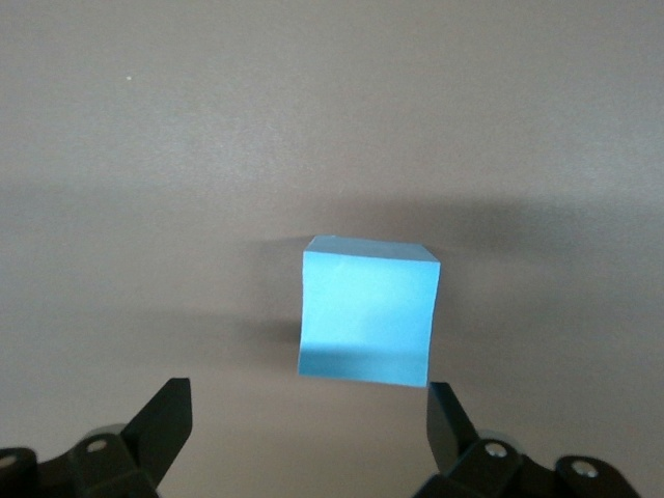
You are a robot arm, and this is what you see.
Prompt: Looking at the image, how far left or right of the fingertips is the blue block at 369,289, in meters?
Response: Right: 0.025 meters

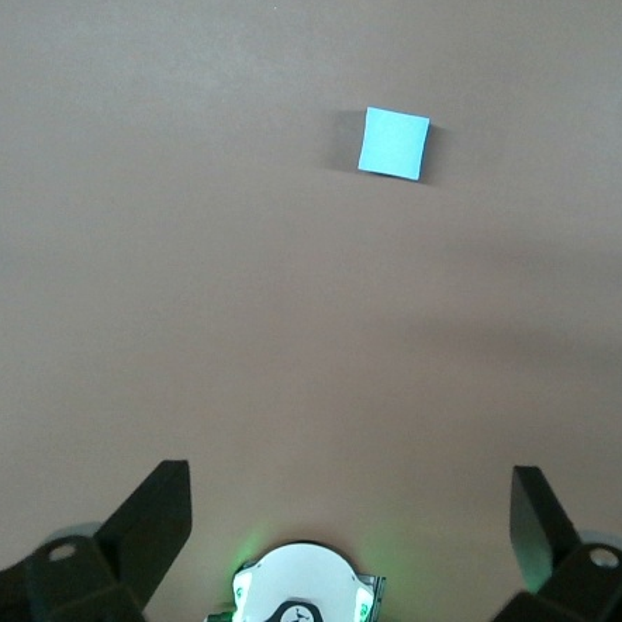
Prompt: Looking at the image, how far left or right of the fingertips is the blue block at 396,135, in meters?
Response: Right: 0.020 meters

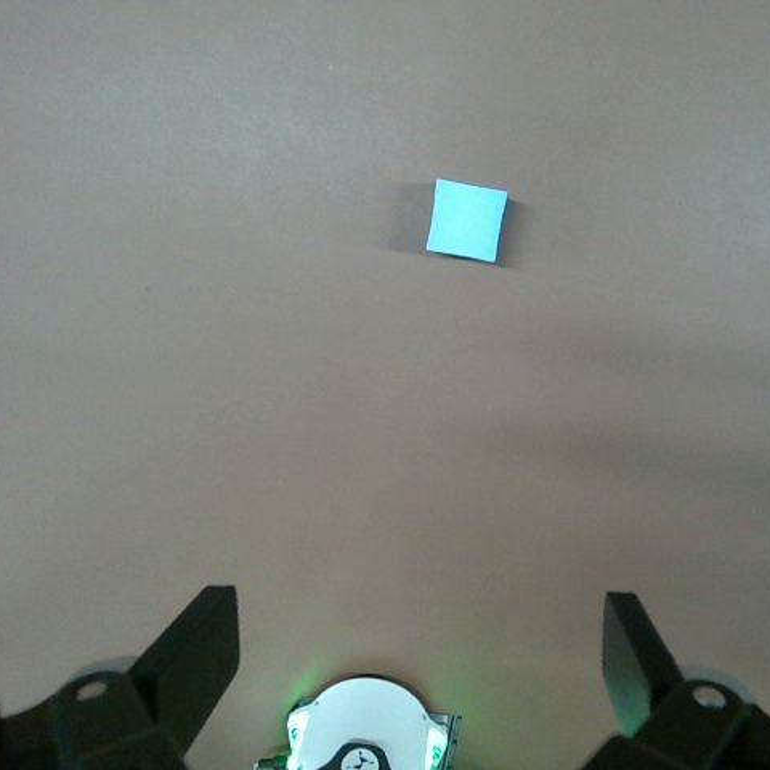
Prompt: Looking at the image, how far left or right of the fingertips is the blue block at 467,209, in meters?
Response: Right: 0.016 meters

